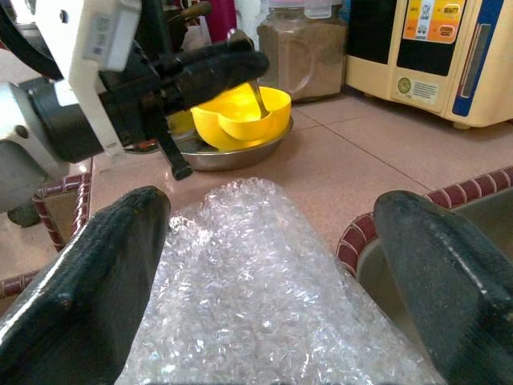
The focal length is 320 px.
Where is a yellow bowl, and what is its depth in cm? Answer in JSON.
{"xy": [228, 123], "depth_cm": 28.9}
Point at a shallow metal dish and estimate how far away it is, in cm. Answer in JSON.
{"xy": [205, 158], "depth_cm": 30.4}
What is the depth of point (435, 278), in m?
0.07
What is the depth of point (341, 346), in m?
0.12
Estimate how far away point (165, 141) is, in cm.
21.2
